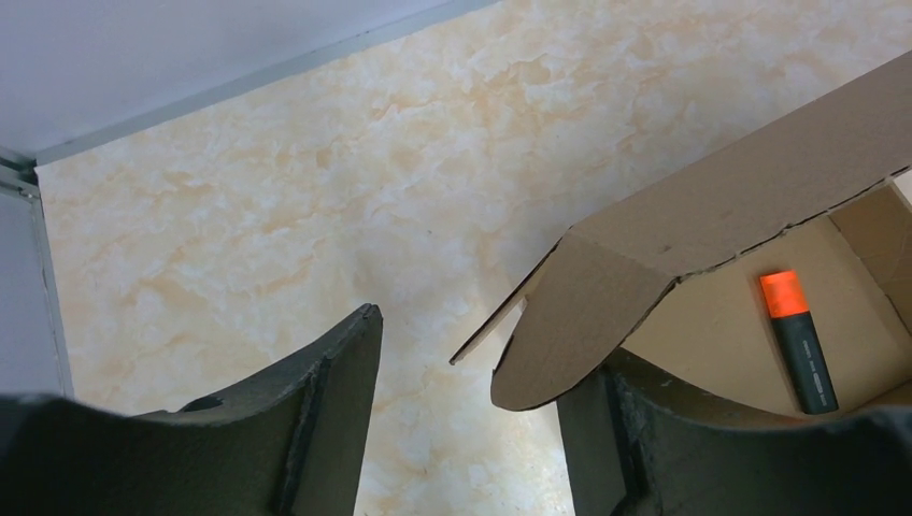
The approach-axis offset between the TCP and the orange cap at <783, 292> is 12.2 cm.
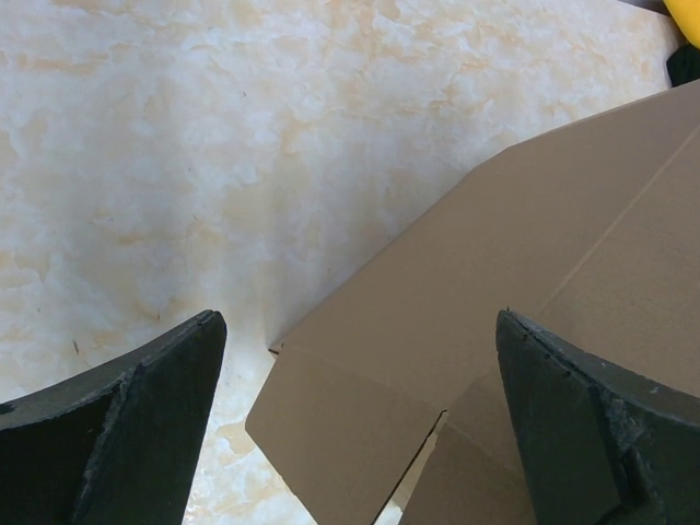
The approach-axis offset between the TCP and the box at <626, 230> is 4.9 cm.
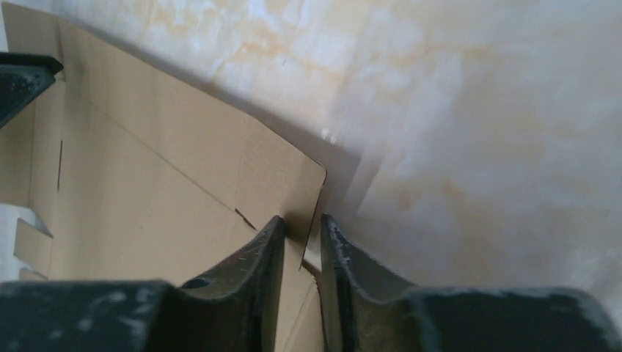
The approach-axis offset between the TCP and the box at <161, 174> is 6.7 cm.
